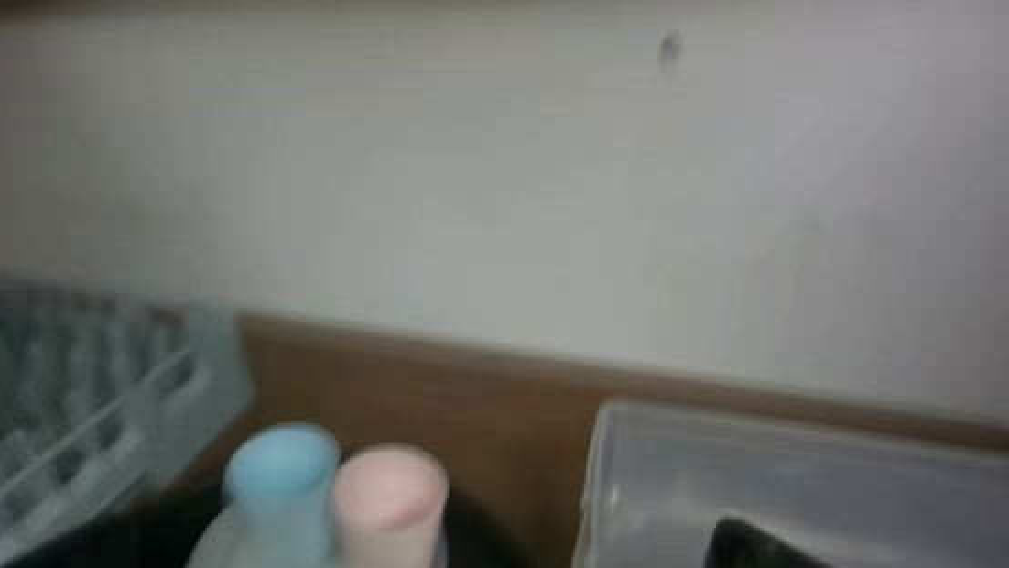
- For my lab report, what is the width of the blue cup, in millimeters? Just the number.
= 74
